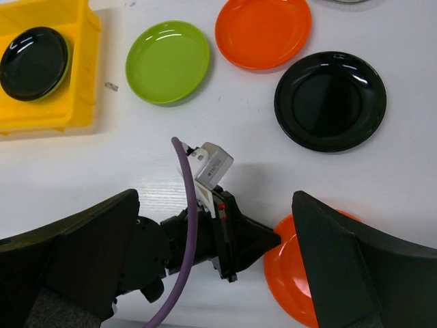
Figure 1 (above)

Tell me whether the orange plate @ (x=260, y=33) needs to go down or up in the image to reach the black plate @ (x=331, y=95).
down

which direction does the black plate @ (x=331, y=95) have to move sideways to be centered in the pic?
left

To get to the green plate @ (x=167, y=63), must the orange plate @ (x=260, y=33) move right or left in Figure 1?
left

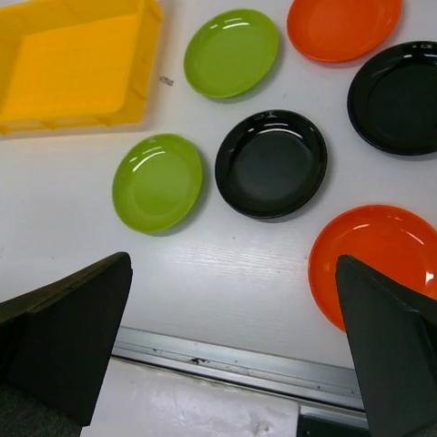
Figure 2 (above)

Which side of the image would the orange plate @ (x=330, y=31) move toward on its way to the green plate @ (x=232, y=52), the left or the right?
left

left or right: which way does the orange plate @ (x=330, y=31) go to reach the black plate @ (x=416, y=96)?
right

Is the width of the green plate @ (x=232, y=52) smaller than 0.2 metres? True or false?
true

